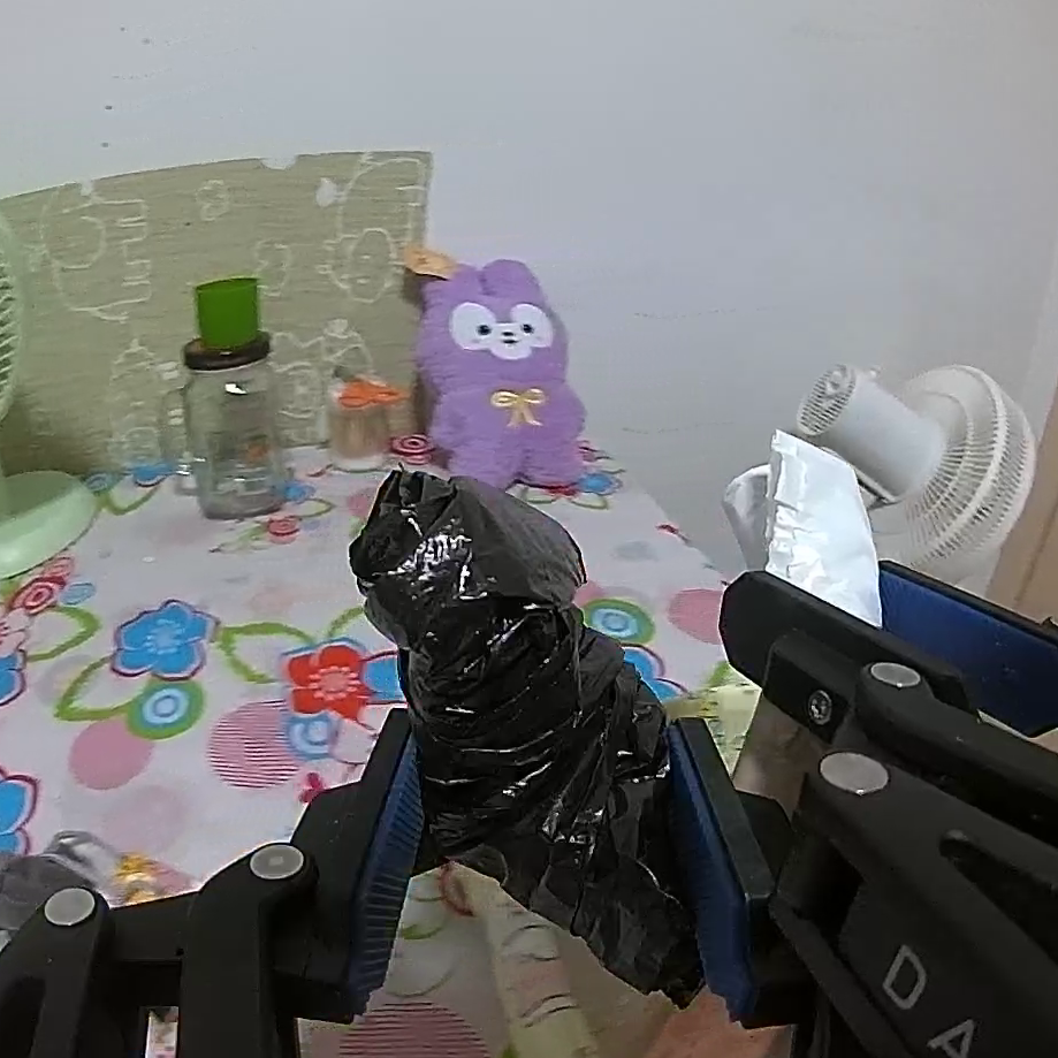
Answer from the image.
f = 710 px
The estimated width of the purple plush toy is 11.7cm.
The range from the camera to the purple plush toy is 58.1cm.
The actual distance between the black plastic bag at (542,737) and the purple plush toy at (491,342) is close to 52.3cm.
